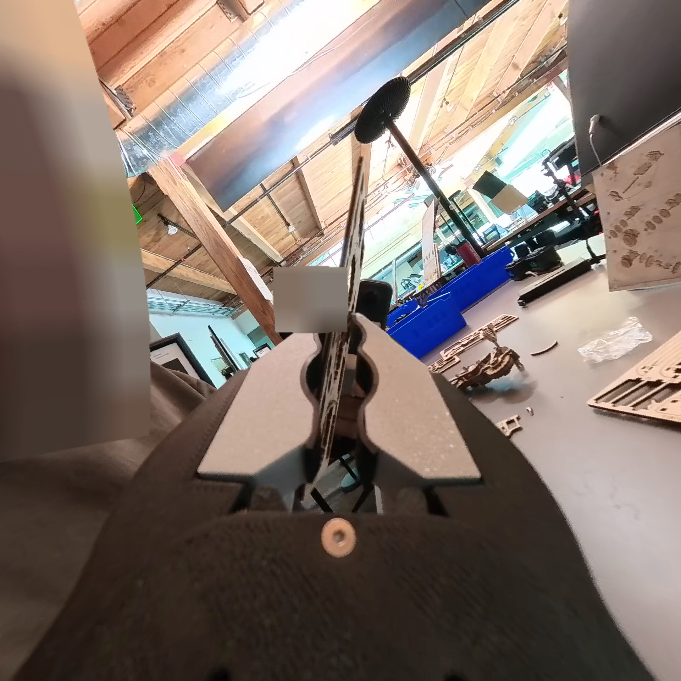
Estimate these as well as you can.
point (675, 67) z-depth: 0.31 metres
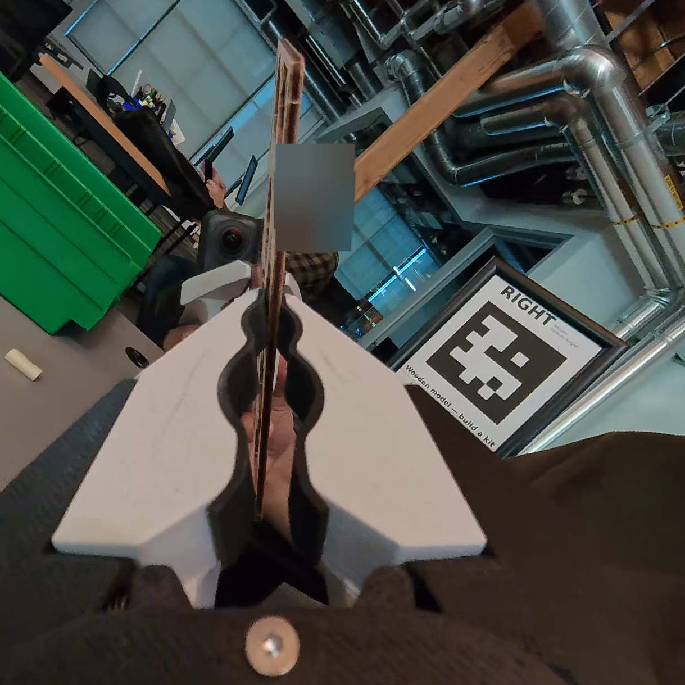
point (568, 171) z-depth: 3.29 metres
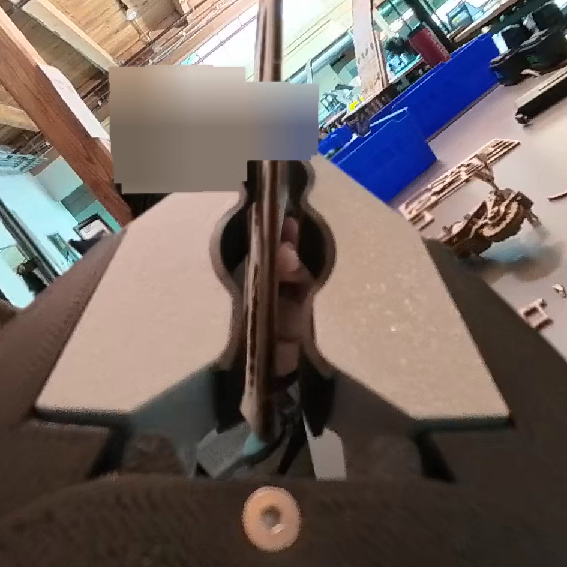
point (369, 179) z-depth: 0.78 metres
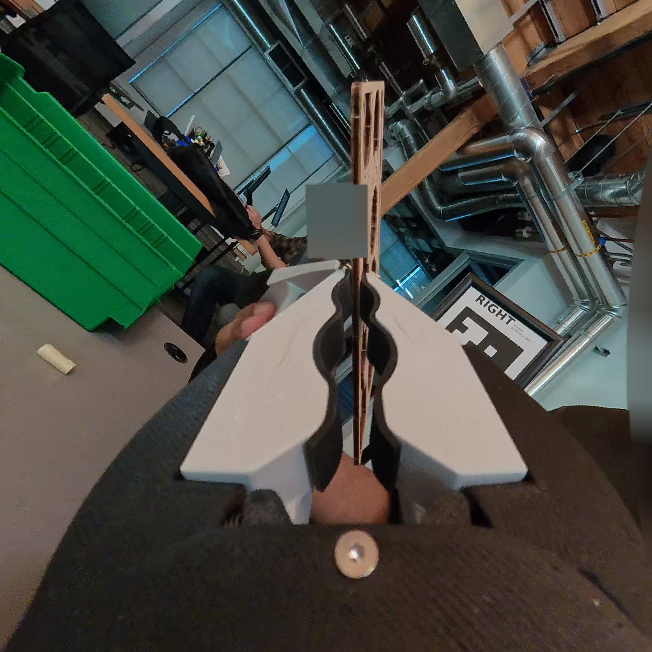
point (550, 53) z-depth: 2.43 metres
